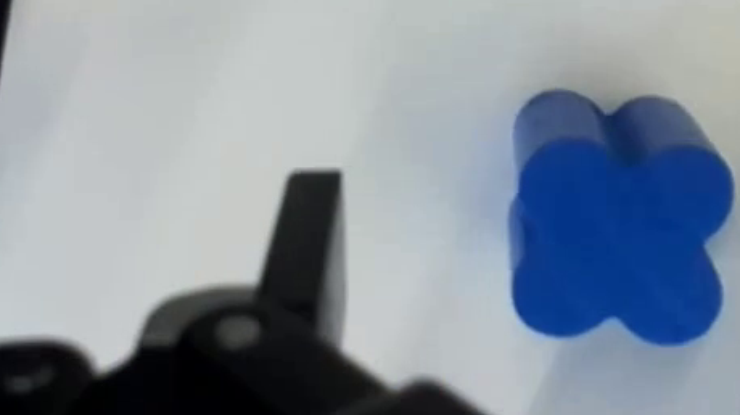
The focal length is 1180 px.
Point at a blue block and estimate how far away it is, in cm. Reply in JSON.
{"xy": [623, 203], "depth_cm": 19.8}
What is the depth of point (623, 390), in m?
0.248
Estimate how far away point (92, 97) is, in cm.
23.9
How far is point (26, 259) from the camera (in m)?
0.246
